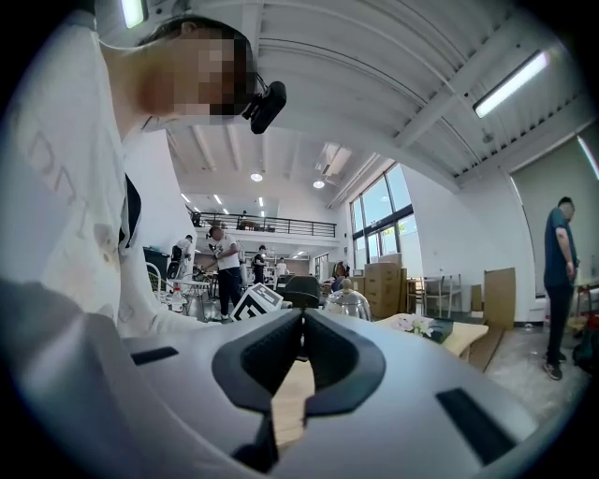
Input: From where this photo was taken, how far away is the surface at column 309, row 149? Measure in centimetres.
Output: It's roughly 506 centimetres from the lens.
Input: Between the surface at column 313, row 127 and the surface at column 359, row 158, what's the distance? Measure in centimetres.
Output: roughly 457 centimetres
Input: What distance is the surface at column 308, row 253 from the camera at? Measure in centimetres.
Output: The surface at column 308, row 253 sits about 761 centimetres away.
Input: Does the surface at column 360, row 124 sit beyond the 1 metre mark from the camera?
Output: yes
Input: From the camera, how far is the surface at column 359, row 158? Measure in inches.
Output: That's 193 inches.
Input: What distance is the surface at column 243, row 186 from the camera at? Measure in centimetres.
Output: Roughly 657 centimetres.
